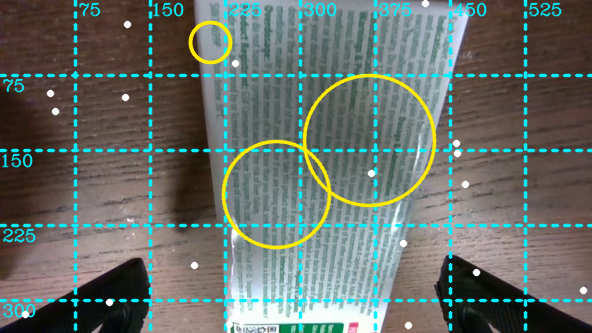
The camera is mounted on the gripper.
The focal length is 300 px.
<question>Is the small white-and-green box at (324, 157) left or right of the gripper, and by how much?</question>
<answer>7 millimeters right.</answer>
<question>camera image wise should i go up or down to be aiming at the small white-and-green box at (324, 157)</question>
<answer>Up.</answer>
